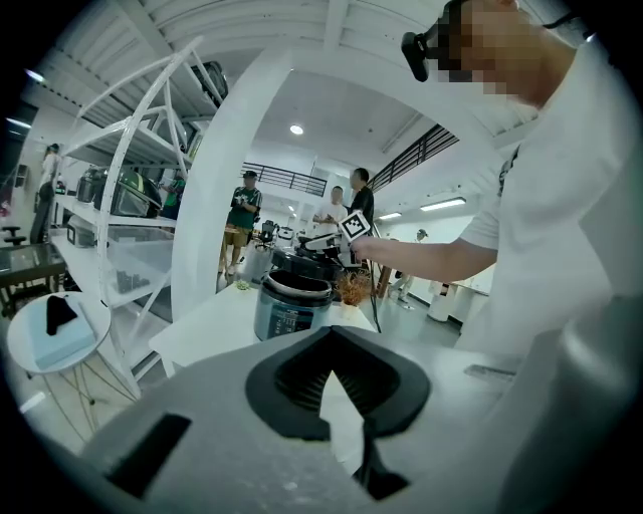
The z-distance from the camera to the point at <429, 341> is 158.5 centimeters.
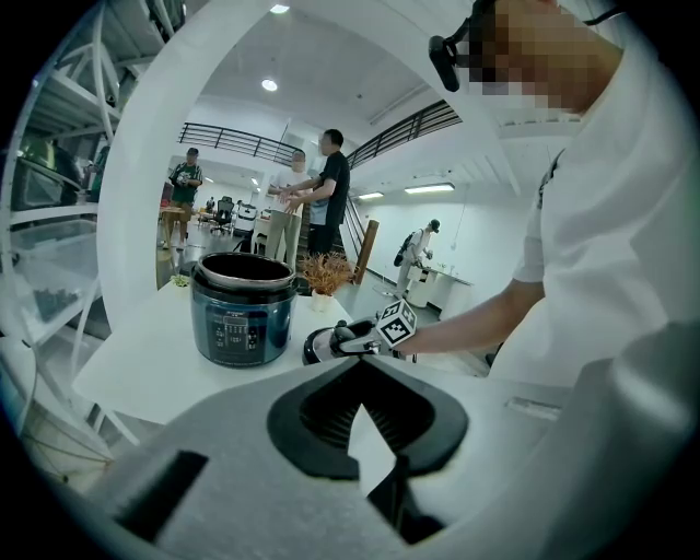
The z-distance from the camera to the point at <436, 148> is 200.7 centimeters.
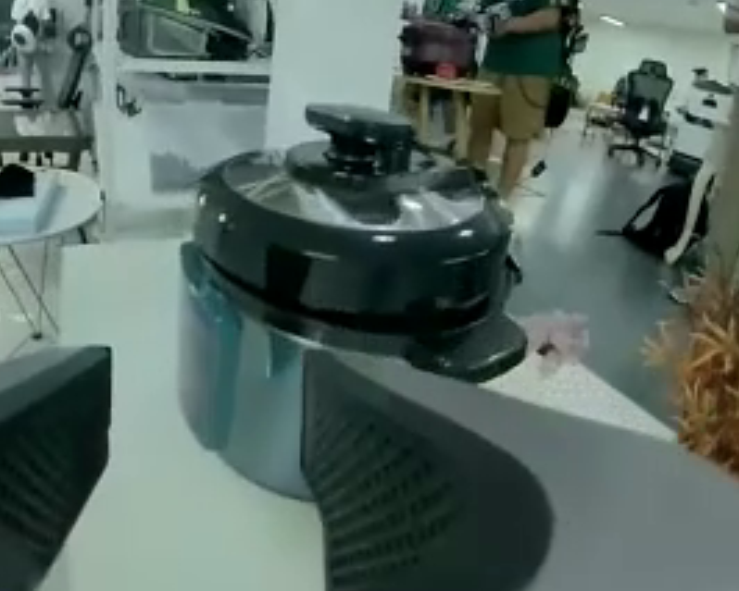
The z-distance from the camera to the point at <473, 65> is 180.8 centimeters.
